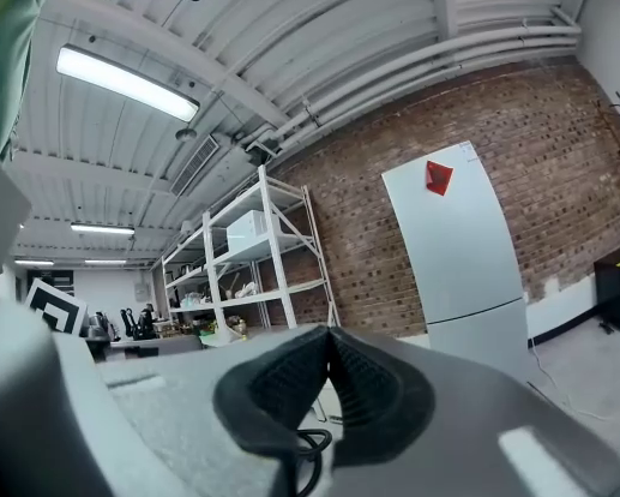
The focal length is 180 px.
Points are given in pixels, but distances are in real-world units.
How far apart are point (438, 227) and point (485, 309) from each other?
0.466m

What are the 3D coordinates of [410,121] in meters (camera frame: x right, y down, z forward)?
(0.917, -1.177, 1.295)

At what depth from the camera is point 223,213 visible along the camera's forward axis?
1661 millimetres

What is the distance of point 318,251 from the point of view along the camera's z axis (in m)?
1.727

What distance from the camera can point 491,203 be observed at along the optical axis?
1.943 ft

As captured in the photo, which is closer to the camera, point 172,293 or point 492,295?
point 492,295

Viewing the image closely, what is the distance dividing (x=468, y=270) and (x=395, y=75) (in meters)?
1.770

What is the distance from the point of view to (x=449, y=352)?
0.695 meters

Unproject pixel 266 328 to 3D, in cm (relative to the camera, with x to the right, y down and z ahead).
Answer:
(-52.0, 94.5, 205.4)

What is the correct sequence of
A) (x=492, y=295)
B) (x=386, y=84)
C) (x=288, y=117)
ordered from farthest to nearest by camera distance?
(x=288, y=117)
(x=386, y=84)
(x=492, y=295)

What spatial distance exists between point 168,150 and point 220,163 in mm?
780

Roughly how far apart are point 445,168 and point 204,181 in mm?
2621

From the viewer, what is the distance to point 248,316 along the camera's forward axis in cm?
238.9

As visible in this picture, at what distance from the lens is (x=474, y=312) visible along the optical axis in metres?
0.639

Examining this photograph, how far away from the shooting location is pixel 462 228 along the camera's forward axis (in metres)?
0.677

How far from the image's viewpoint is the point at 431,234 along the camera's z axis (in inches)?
30.00

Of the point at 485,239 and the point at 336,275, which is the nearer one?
the point at 485,239

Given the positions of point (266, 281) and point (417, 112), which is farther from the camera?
point (266, 281)

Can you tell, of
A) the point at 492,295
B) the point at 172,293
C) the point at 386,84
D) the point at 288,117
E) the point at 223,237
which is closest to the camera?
the point at 492,295

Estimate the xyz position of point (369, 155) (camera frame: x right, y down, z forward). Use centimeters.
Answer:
(56.1, -88.7, 152.9)

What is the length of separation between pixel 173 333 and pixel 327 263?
2.743m

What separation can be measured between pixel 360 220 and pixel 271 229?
80.9 cm

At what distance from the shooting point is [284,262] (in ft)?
6.787
